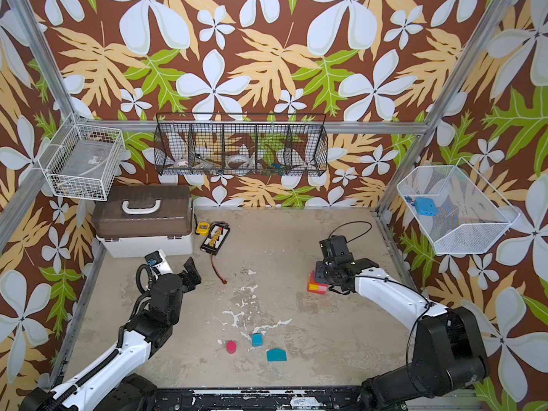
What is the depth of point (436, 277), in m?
0.933
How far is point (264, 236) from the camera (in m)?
1.137
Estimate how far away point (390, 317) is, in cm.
92.4
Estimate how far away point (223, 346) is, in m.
0.859
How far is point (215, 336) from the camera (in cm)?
88.4
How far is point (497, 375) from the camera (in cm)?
70.7
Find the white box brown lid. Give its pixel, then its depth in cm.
(166, 217), 89.0 cm
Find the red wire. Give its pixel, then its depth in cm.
(224, 281), 100.0 cm
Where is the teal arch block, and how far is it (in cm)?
(274, 355), 85.1 cm
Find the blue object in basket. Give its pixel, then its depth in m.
(427, 206), 0.874 m
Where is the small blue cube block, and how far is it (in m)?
(258, 339), 0.869 m
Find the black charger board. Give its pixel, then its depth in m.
(219, 230), 1.127 m
